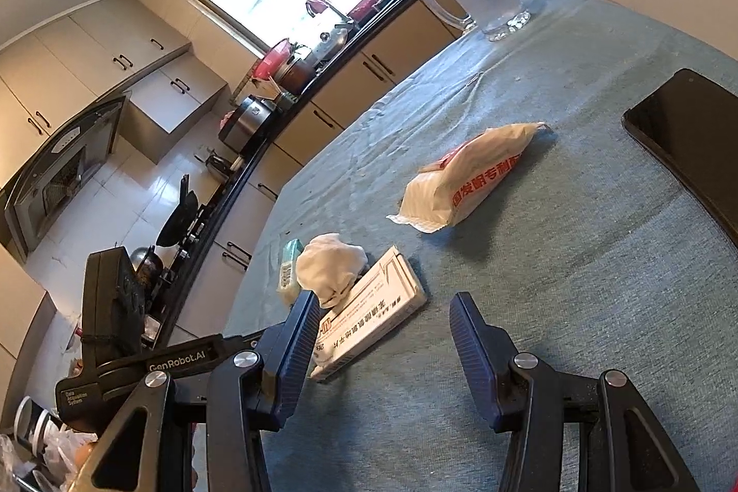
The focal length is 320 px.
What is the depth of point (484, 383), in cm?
7.5
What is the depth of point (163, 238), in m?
1.23
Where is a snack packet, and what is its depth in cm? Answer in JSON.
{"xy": [447, 188], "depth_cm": 19.3}
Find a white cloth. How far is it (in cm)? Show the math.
Location: (330, 265)
Edges: (303, 249), (353, 285)
Span in the image = sqrt((353 - 303)^2 + (285 - 249)^2) = 62 px
Real span: about 5.2 cm
Distance from the camera = focal length * real span / span in the image = 320 * 5.2 / 62 = 26.8 cm
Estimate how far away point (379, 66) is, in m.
1.39
